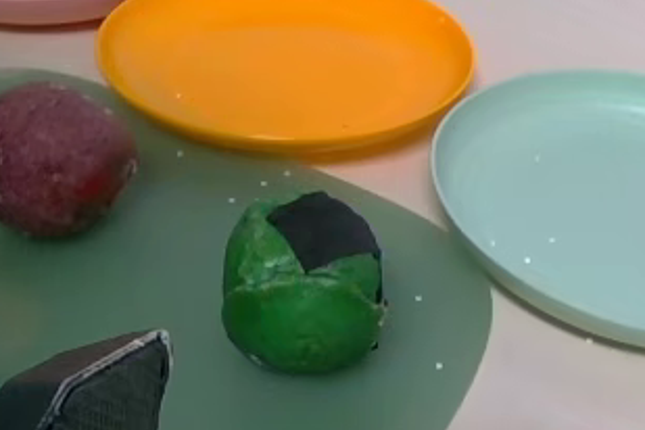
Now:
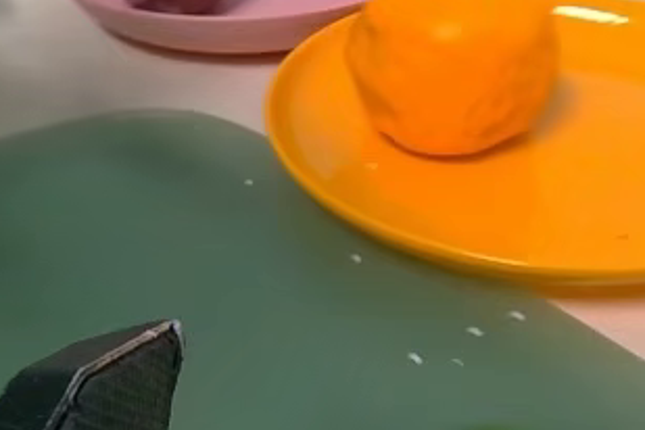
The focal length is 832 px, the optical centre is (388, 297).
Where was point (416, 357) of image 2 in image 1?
[232, 201]
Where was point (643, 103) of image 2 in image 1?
[352, 43]
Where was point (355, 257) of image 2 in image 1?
[179, 153]
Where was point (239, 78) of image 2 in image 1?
[61, 42]
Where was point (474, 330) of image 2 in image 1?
[264, 183]
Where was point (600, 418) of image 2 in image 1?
hidden
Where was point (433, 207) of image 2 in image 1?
[225, 117]
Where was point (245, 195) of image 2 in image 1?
[95, 120]
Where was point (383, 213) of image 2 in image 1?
[194, 122]
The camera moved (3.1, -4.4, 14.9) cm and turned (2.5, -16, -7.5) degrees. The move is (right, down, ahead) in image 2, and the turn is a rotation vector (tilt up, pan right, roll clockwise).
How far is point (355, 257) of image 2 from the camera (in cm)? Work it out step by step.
In image 1: (179, 153)
Lens distortion: small
Without the rotation = (179, 153) rotated by (-2.5, 16, 7.5) degrees = (433, 183)
Parallax in x = 433 − 355 = 78 px
Pixels from centre = 433 − 388 = 45 px
Depth = (focal length × move right − pixels from centre × move ahead) / parallax = (832 × 3.1 − 45 × 14.9) / 78 = (2579.2 − 670.5) / 78 = 1908.7 / 78 = 24.5 cm
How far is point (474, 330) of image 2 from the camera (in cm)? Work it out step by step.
In image 1: (264, 183)
Lens distortion: small
Without the rotation = (264, 183) rotated by (-2.5, 16, 7.5) degrees = (511, 220)
Parallax in y = 220 − 330 = -110 px
Pixels from centre = 220 − 297 = -77 px
Depth = (focal length × move down − pixels from centre × move ahead) / parallax = (832 × (-4.4) − (-77) × 14.9) / (-110) = (-3660.8 − (-1147.3)) / (-110) = -2513.5 / (-110) = 22.9 cm
